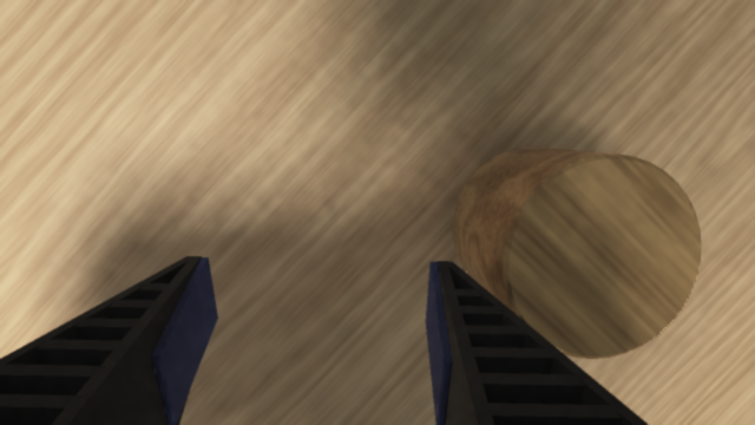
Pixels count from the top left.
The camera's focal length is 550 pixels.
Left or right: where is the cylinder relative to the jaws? Right
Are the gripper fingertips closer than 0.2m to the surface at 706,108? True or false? True
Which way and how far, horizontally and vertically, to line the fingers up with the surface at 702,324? Right by 0.092m, down by 0.031m
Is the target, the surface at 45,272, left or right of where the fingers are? Left
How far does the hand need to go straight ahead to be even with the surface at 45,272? ~0.014m
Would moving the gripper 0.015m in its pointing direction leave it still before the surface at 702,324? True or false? True
